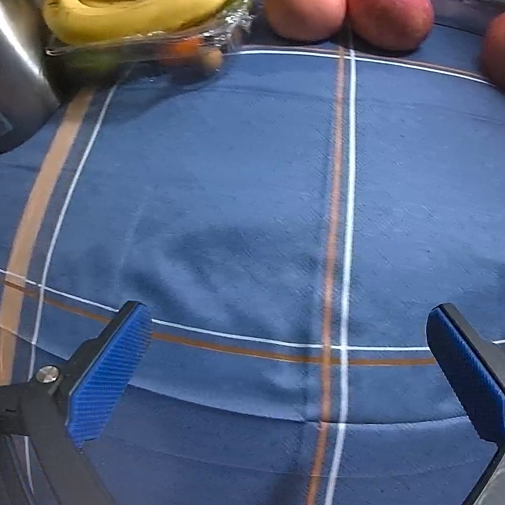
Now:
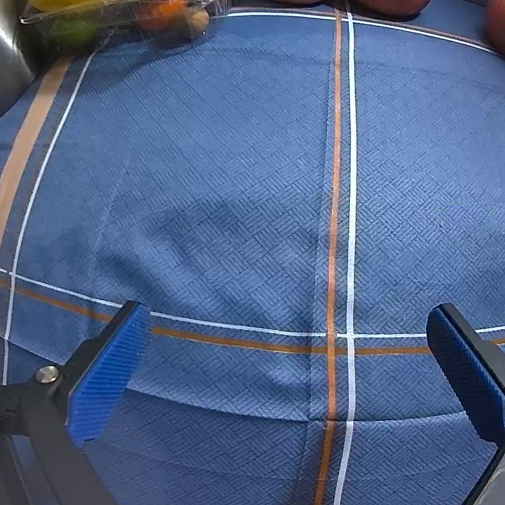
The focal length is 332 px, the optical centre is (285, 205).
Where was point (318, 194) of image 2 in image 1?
[318, 222]
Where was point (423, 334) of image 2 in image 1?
[410, 347]
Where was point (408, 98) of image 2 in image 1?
[404, 133]
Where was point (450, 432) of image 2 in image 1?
[434, 438]
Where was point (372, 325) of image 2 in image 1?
[364, 339]
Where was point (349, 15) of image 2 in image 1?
[351, 52]
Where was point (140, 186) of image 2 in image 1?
[161, 212]
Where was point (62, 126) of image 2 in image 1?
[88, 153]
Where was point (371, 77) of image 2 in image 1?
[370, 113]
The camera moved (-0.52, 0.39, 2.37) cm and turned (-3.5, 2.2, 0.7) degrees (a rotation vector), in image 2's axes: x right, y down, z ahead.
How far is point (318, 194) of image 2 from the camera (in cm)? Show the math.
In image 1: (318, 222)
Lens distortion: small
Without the rotation = (318, 222) rotated by (3.5, -2.2, -0.7) degrees = (305, 201)
Parallax in x = 305 - 318 = -13 px
Pixels from centre = 305 - 285 = 20 px
Depth = (focal length * move right - pixels from centre * move ahead) / parallax = (332 * (-0.52) - 20 * 2.37) / (-13) = (-172.64 - 47.4) / (-13) = -220.04 / (-13) = 16.9 cm
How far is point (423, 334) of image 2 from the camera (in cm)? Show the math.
In image 1: (410, 347)
Lens distortion: too large to triangulate
Depth by eye ≈ 15.1 cm
